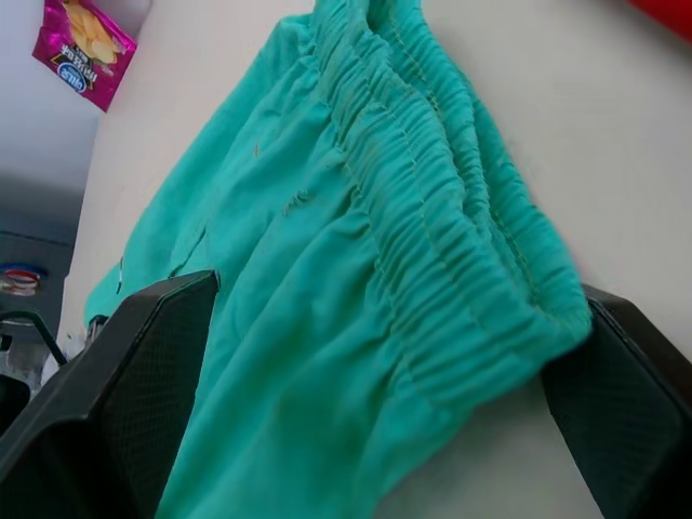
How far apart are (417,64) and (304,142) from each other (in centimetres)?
4.5

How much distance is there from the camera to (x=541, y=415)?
78mm

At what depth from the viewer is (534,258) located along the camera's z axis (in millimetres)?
79

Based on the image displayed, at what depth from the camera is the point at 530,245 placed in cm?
8.0

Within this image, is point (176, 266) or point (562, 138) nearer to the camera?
point (562, 138)

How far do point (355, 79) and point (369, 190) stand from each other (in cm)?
3.7

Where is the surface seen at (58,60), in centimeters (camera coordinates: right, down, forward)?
(-51.6, -35.4, 75.6)

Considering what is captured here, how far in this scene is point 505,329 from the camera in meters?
0.070

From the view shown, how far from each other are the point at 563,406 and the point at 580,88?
0.226 feet

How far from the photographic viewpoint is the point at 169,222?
0.256 m

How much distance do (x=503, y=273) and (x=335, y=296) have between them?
43mm

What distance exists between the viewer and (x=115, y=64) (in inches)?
29.09

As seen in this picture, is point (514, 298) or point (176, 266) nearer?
point (514, 298)

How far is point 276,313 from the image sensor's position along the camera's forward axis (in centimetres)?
10.9

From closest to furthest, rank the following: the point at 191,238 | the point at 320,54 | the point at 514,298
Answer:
the point at 514,298
the point at 320,54
the point at 191,238

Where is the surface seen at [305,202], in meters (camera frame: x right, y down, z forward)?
(-0.012, -0.016, 0.124)

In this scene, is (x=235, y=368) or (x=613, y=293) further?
(x=235, y=368)

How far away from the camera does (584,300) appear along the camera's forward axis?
0.072 meters

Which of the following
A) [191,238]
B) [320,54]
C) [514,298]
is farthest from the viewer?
[191,238]

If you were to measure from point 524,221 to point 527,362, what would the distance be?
0.093 feet

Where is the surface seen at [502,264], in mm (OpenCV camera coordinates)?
(28, 1, 75)

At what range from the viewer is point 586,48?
97mm
